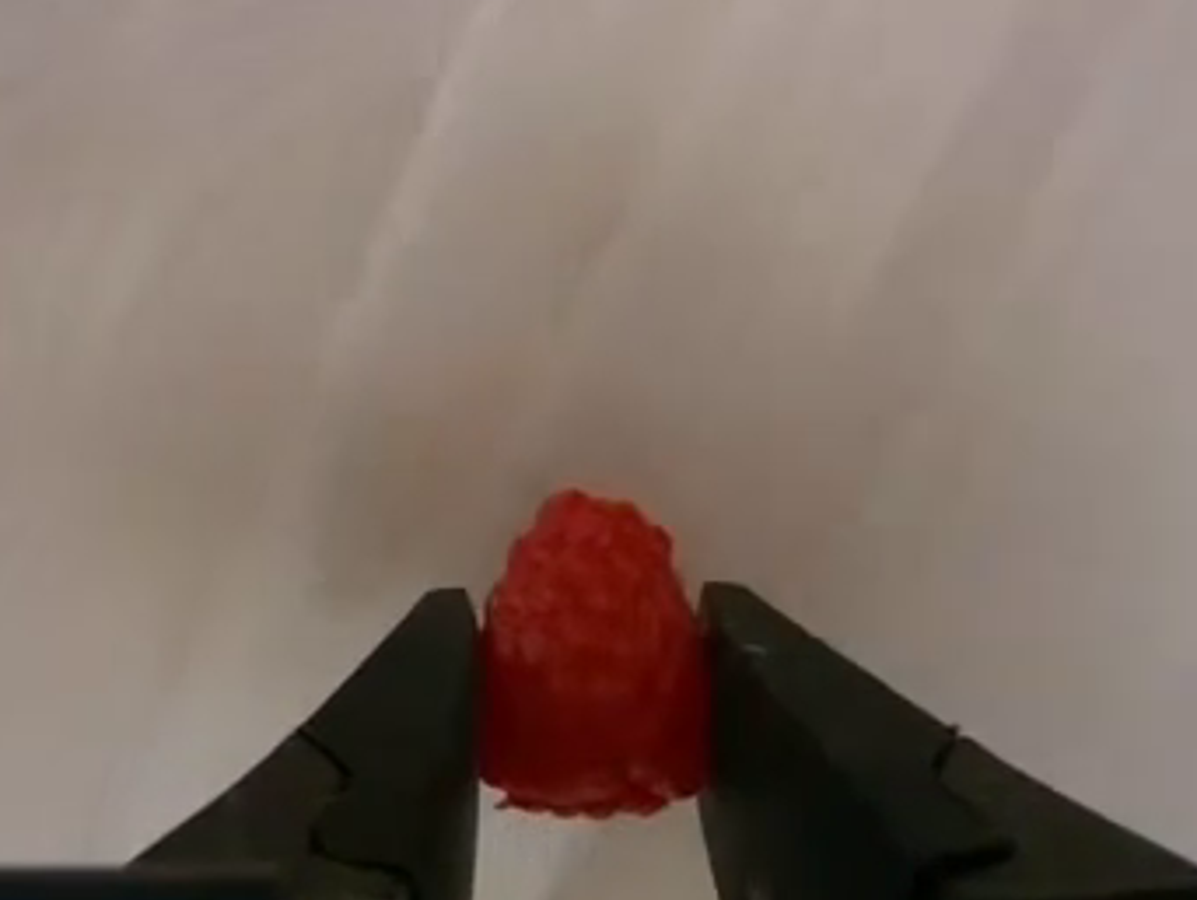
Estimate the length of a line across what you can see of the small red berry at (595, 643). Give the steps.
Physical size ≈ 2.9 cm
Edges: (595, 495), (595, 817)
Size in pixels = 817 - 495 = 322 px
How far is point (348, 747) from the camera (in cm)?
7.2
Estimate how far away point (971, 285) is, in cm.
10.4
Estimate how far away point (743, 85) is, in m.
0.10
